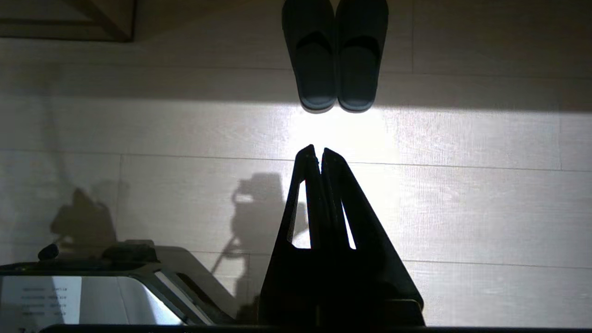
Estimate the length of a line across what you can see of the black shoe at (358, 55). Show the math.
Real size ≈ 8.9 cm
Opposite edges: (337, 55), (381, 55)
Apparent size = 381 − 337 = 44 px
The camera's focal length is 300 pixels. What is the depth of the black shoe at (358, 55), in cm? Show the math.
Distance = focal length × real size ÷ apparent size = 300 × 8.9 ÷ 44 = 60.7 cm
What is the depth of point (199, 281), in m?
0.603
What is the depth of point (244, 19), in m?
0.648
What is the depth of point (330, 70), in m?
0.619
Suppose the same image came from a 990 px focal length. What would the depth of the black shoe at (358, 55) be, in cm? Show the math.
Distance = focal length × real size ÷ apparent size = 990 × 8.9 ÷ 44 = 200.2 cm
